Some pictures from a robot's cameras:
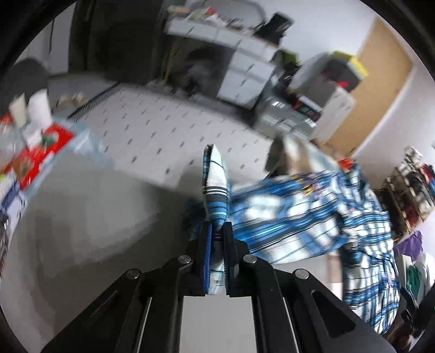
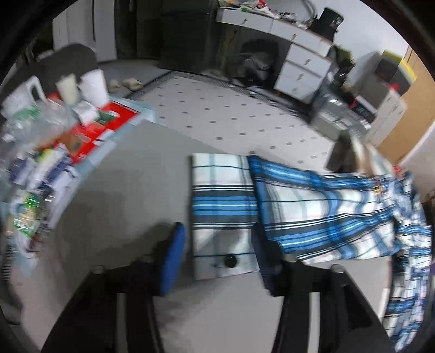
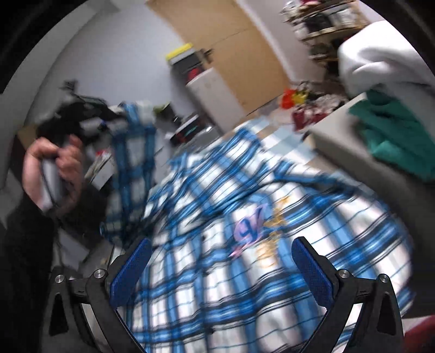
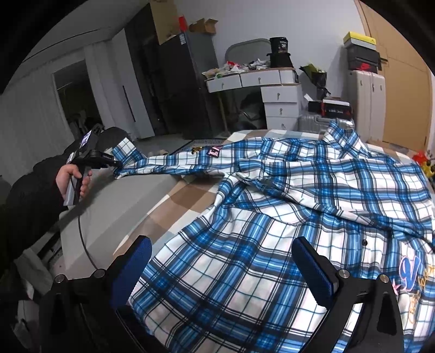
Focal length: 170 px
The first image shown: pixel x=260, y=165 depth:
981 millimetres
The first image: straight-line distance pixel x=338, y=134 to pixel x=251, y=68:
1496 millimetres
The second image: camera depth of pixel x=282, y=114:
1060 millimetres
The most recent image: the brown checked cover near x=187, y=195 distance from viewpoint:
350 millimetres
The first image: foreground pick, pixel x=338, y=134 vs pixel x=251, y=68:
pixel x=251, y=68
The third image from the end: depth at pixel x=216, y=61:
1230 millimetres
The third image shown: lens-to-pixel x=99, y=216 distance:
1661 millimetres
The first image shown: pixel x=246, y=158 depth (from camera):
971 millimetres
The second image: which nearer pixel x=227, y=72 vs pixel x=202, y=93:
pixel x=202, y=93
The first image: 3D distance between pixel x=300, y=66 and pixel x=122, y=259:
1680 millimetres
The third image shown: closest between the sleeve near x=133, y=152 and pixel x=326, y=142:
pixel x=326, y=142
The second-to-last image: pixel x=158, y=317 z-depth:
207 millimetres
